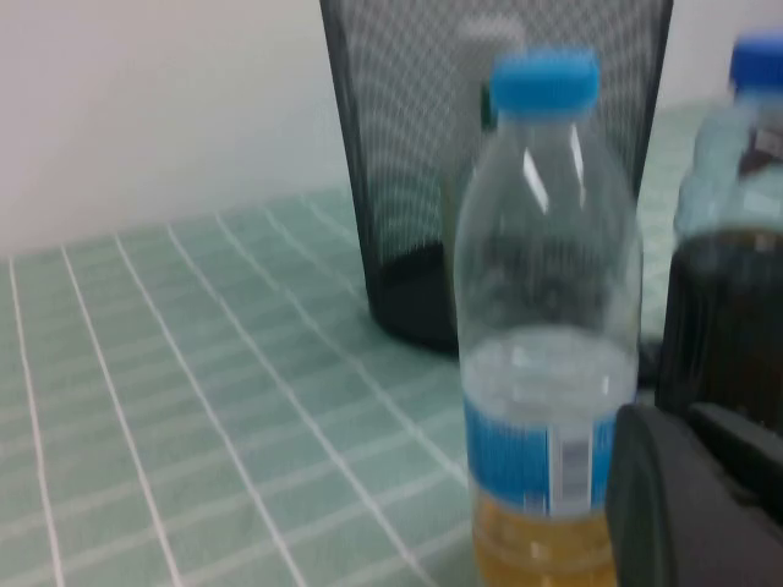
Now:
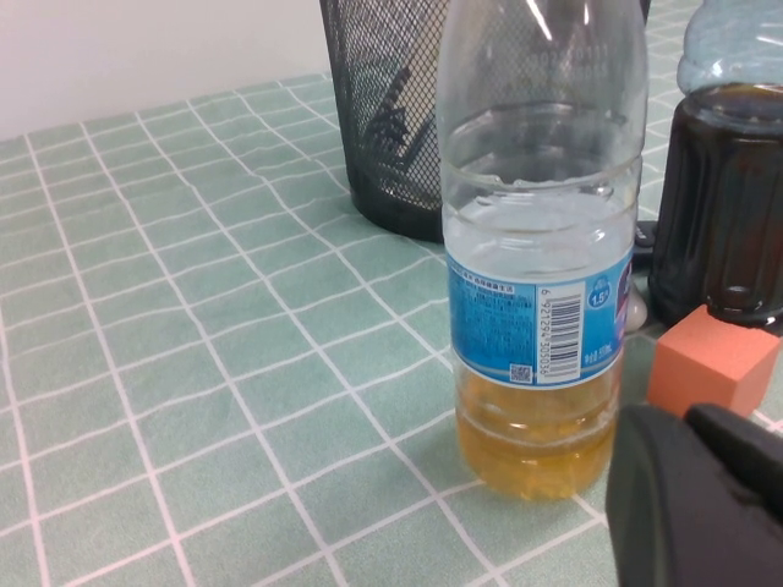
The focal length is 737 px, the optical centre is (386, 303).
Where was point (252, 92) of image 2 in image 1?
[276, 206]
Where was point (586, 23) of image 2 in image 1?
[583, 202]
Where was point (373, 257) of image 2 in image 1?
[391, 370]
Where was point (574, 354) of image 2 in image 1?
[584, 488]
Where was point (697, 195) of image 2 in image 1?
[695, 330]
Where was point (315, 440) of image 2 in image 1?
[334, 556]
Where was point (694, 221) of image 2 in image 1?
[692, 354]
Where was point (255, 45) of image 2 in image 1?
[281, 162]
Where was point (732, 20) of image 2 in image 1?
[721, 176]
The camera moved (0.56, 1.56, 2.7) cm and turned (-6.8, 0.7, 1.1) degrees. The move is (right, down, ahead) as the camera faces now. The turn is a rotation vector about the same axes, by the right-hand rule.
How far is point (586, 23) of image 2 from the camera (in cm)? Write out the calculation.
Match in image 1: (583, 202)
Lens distortion: small
Corrected for the turn = (583, 202) rotated by (6.8, -0.7, -1.1) degrees = (575, 108)
Disparity in y = 108 - 23 = 85 px
Pixels from centre = 108 - 303 = -195 px
Depth = (focal length * move down - pixels from centre * move ahead) / disparity = (737 * 1.56 - (-195) * 2.7) / 85 = (1149.72 - (-526.5)) / 85 = 1676.22 / 85 = 19.7 cm
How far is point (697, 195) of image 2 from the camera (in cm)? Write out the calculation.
Match in image 1: (695, 330)
Lens distortion: small
Corrected for the turn = (695, 330) rotated by (6.8, -0.7, -1.1) degrees = (685, 237)
Disparity in y = 237 - 195 = 42 px
Pixels from centre = 237 - 303 = -66 px
Depth = (focal length * move down - pixels from centre * move ahead) / disparity = (737 * 1.56 - (-66) * 2.7) / 42 = (1149.72 - (-178.2)) / 42 = 1327.92 / 42 = 31.6 cm
